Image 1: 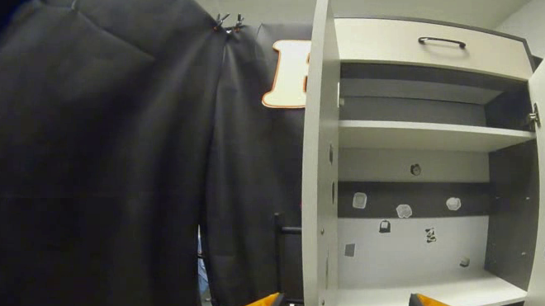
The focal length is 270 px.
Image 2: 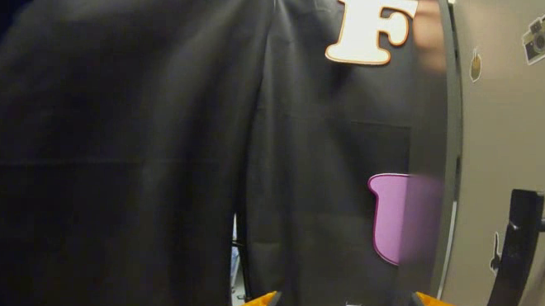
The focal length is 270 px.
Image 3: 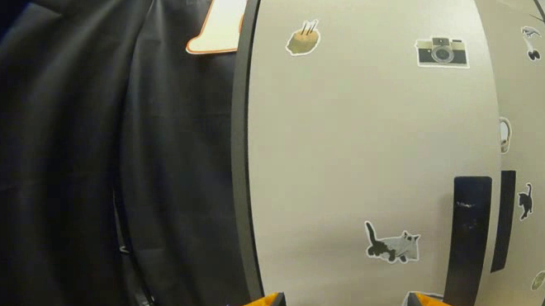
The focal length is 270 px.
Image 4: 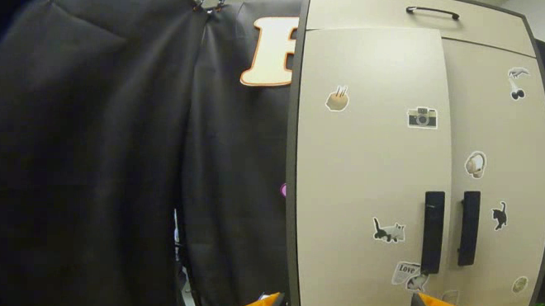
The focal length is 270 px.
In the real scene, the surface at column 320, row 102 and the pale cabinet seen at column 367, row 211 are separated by 21.0 cm, point to point.
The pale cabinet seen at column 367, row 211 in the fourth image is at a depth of 36.8 cm.
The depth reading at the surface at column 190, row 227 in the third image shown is 65.3 cm.
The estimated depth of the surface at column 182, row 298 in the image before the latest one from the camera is 62.5 cm.
